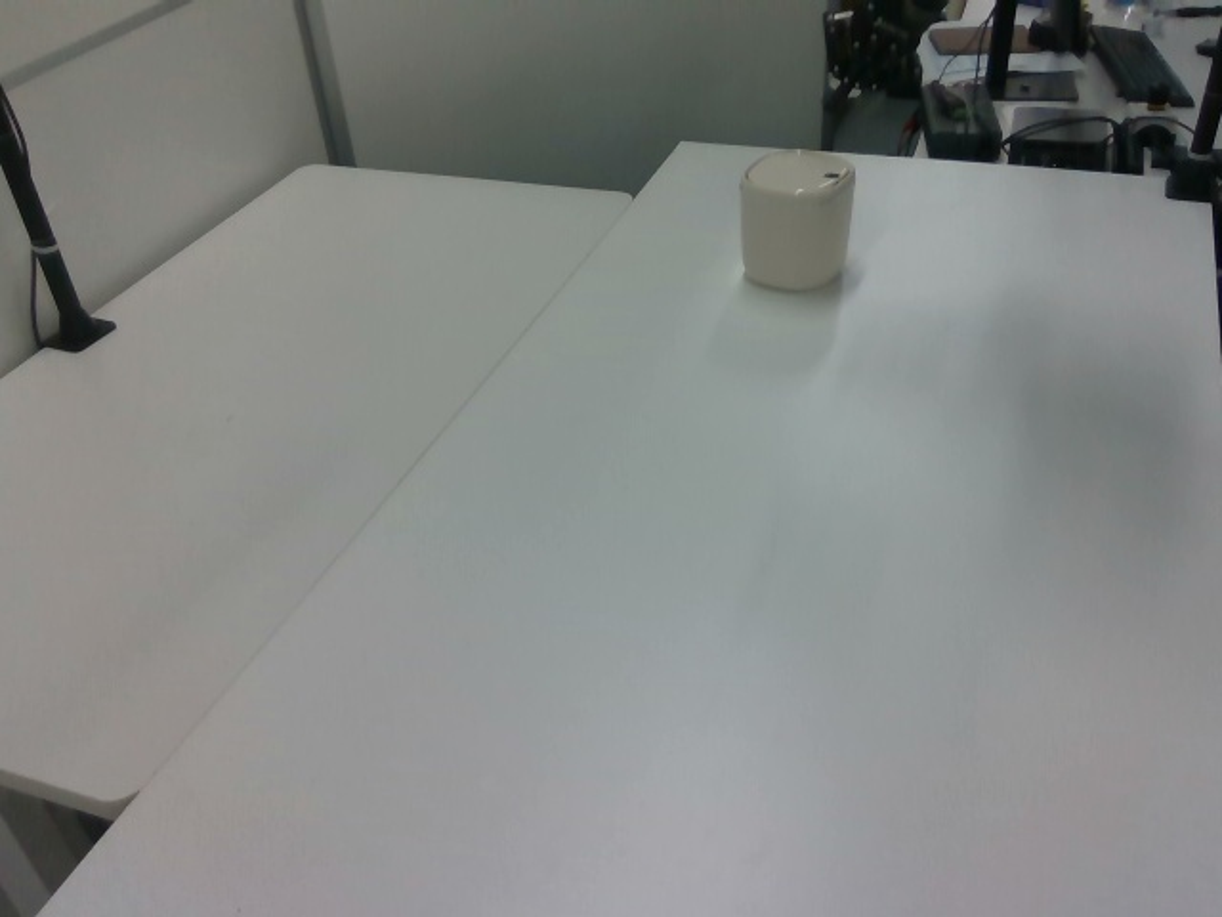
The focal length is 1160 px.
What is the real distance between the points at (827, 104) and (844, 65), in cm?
4.4
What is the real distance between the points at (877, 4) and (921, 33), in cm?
5.6
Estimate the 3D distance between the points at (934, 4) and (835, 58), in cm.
11.8
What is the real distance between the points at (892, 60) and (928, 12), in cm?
7.8
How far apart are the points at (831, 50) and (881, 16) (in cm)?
6.7
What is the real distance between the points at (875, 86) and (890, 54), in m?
0.046
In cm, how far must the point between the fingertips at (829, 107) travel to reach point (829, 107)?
1.3
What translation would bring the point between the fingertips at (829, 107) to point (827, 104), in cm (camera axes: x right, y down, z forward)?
-0.5, 0.0, -1.5
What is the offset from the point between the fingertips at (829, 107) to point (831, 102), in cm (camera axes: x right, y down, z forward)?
-0.1, -0.1, -1.8
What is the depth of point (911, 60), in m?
1.267
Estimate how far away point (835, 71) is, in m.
1.271
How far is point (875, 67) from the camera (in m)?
1.261
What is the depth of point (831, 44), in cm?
124.6
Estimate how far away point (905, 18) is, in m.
1.194
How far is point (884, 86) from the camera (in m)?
1.285
